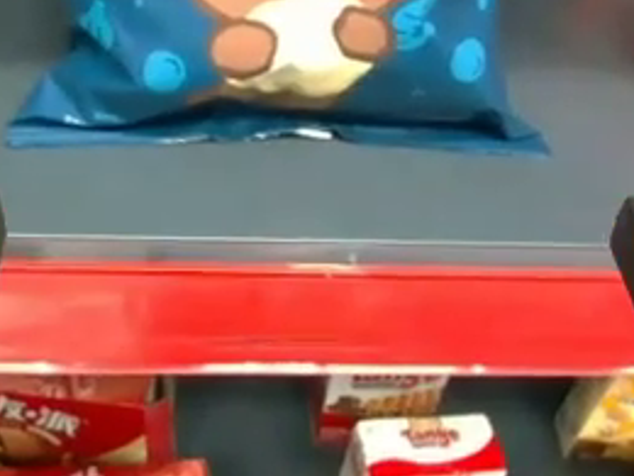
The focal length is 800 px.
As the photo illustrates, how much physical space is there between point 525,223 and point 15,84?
8.63 inches

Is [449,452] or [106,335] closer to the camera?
[106,335]

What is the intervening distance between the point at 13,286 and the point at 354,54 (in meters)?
0.153

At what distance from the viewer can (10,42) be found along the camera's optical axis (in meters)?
0.357

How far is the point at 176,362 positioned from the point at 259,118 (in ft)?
0.355

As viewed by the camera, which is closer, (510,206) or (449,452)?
(510,206)

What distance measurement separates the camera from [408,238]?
0.297 m

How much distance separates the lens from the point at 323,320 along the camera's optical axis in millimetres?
290

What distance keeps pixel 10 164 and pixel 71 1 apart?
67 millimetres

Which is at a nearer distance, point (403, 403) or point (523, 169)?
point (523, 169)

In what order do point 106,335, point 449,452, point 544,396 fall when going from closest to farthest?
point 106,335 → point 449,452 → point 544,396

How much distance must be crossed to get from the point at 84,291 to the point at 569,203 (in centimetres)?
19.1

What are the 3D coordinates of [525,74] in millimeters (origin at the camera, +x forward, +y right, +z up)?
(395, 101, 79)

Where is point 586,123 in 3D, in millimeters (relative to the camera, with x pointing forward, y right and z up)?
(371, 121, 52)

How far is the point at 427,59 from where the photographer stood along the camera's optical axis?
32.0 centimetres

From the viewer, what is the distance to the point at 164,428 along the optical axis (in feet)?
2.055

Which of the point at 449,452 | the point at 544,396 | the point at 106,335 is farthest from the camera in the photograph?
the point at 544,396

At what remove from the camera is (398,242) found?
29.5cm

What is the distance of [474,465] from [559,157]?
296mm

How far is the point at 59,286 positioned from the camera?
27.0 centimetres

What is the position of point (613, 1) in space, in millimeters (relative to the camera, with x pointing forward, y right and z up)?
(464, 167, 134)

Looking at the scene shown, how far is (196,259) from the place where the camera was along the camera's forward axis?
28.2 cm

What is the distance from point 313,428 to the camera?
712mm
